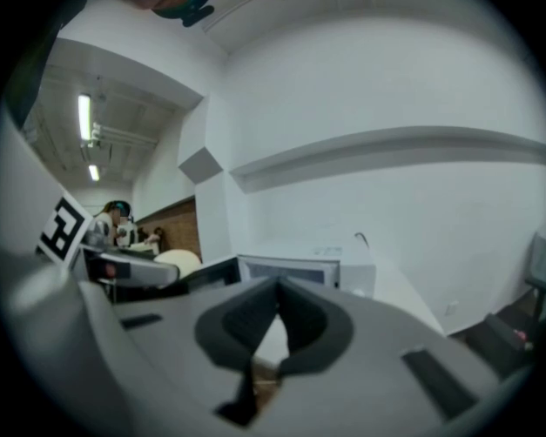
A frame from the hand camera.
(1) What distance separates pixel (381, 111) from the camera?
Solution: It's roughly 40.2 centimetres from the lens.
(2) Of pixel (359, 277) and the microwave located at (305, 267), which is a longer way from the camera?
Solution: The microwave located at (305, 267), it's more distant.
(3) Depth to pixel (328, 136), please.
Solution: I'd say 54.3 centimetres.
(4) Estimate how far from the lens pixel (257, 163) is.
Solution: Pixel (257, 163) sits about 79.0 centimetres away.
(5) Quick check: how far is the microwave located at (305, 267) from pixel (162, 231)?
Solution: Somewhere around 277.3 centimetres.
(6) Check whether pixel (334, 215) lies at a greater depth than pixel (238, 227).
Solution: No
